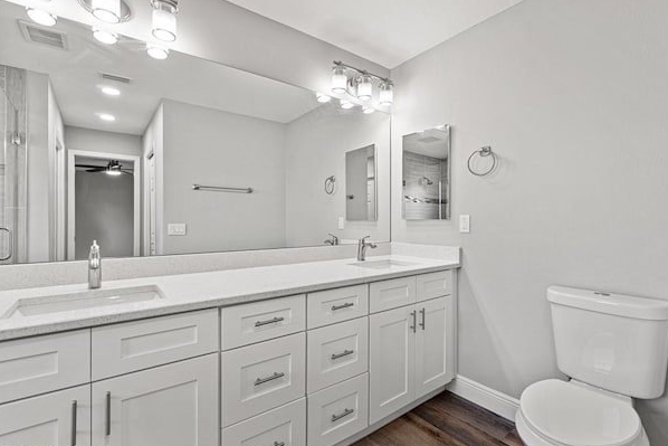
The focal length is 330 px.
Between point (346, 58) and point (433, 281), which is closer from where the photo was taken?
point (433, 281)

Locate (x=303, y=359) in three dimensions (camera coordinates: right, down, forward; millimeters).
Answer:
(-134, 595, 1444)

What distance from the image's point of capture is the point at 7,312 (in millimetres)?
1061

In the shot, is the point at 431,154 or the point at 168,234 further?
the point at 431,154

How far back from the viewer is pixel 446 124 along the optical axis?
2.27 m

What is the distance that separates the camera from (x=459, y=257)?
2196 mm

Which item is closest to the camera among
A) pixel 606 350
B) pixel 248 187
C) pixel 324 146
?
pixel 606 350

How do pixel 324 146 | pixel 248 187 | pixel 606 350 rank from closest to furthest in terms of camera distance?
pixel 606 350, pixel 248 187, pixel 324 146

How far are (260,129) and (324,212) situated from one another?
2.33 feet

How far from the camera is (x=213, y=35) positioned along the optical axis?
1.85 meters

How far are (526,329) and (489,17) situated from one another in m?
1.87

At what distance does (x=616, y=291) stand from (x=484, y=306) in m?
0.69

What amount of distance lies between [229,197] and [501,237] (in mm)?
1629

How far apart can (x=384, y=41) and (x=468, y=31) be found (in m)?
0.54

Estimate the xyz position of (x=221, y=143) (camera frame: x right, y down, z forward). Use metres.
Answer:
(-0.64, -0.45, 1.91)

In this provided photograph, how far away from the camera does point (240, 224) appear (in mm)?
1972

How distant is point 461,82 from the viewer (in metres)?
2.19

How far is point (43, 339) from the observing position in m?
0.94

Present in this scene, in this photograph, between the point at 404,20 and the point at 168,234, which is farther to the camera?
the point at 404,20

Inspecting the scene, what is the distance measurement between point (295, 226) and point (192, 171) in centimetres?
72

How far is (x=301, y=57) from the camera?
2200 mm

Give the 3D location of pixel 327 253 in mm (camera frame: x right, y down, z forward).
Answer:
(-43, 215, 2361)

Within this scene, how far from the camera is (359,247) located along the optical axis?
2.45 meters
